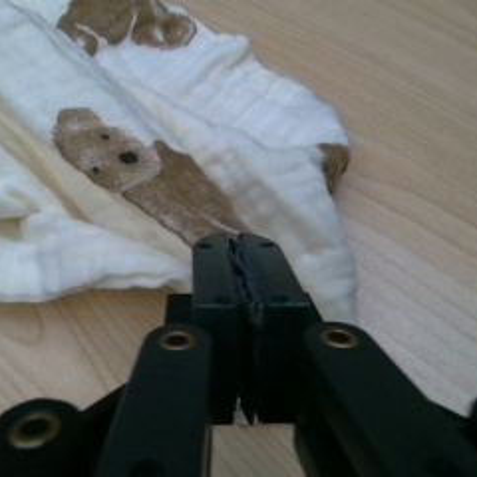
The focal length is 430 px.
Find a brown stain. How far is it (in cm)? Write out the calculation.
Pixel: (154, 173)
Opposite edges: (130, 202), (168, 145)
Span in pixels = √((168 − 130)² + (202 − 145)²) = 69 px
Real span ≈ 2.0 cm
Distance from the camera = focal length × real span ÷ span in pixels = 430 × 2.0 ÷ 69 = 12.5 cm
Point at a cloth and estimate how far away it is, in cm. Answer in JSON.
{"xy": [90, 134], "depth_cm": 13.3}
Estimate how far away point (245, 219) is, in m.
0.122
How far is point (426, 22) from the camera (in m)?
0.202
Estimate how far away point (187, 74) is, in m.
0.190
